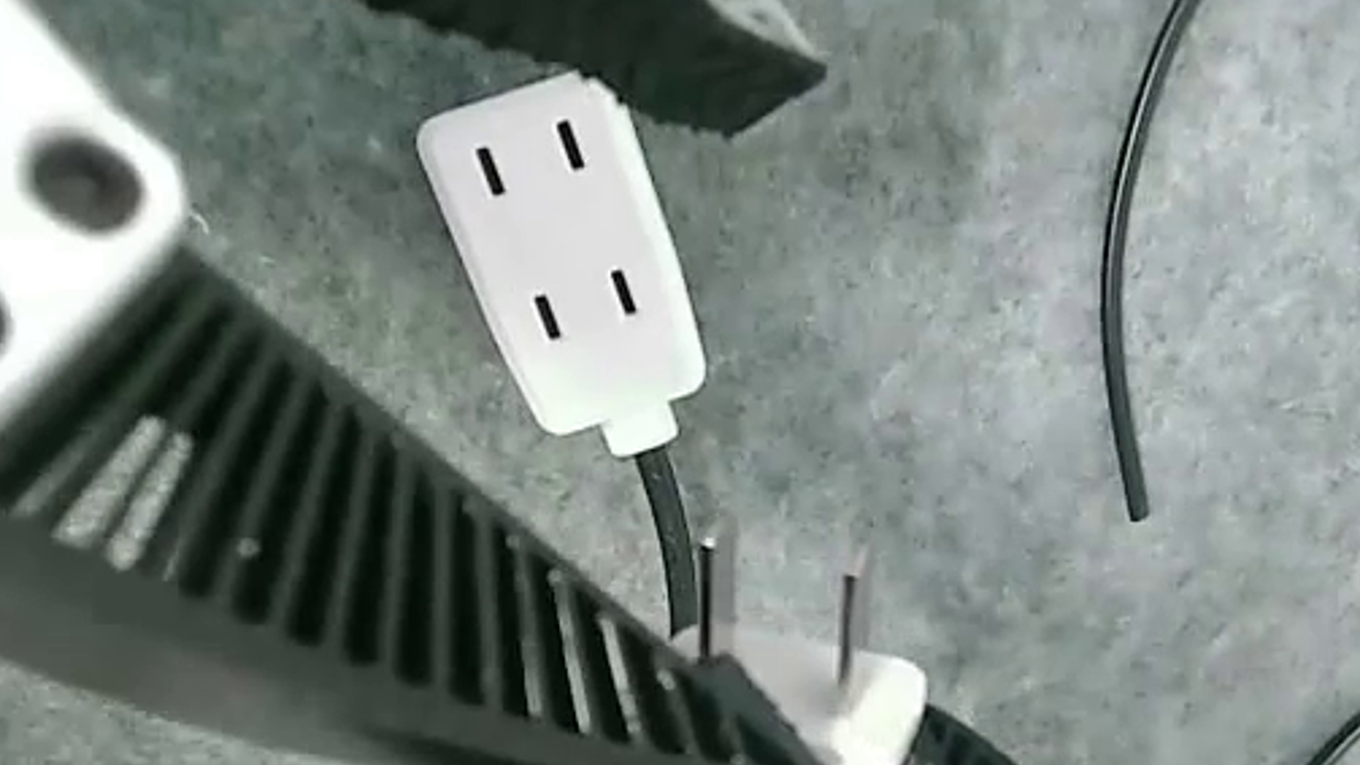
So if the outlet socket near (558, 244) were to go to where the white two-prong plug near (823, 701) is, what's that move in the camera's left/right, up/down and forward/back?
0.040 metres to the right, 0.059 metres down, 0.063 metres back
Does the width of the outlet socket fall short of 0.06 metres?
yes
